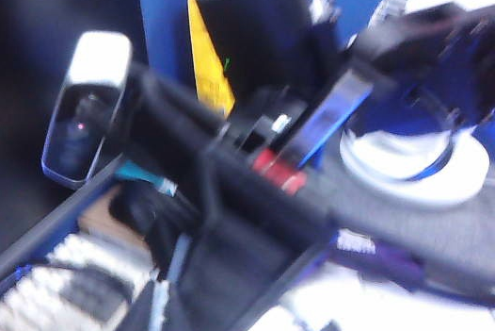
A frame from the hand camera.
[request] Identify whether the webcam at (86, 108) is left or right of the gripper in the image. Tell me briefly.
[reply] Measured against the claw, the webcam at (86, 108) lies left.
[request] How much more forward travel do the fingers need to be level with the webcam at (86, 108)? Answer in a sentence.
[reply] The forward distance from the fingertips along the gripper's pointing direction to the webcam at (86, 108) is 9.5 centimetres.
